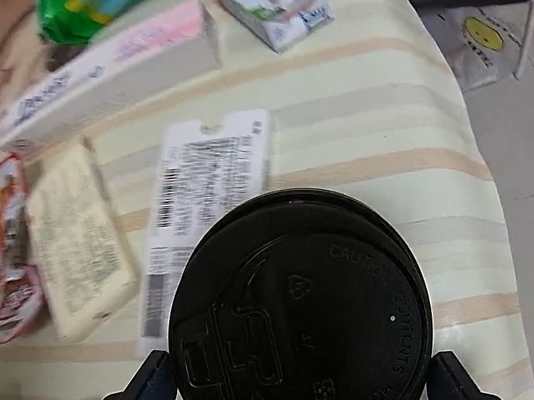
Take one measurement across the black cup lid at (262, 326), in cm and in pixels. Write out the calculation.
Actual size ≈ 8.6 cm
Edge pixels: (171, 309), (430, 358)
Size in the image = √((430 − 171)² + (358 − 309)²) = 264 px
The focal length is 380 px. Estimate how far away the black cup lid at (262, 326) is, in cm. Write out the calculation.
Distance from the camera = focal length × actual size / size in the image = 380 × 8.6 / 264 = 12.4 cm
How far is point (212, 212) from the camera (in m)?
0.215
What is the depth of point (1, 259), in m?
0.249
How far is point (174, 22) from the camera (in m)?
0.218
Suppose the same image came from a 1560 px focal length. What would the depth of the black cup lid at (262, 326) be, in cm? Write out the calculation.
Distance from the camera = focal length × actual size / size in the image = 1560 × 8.6 / 264 = 50.8 cm
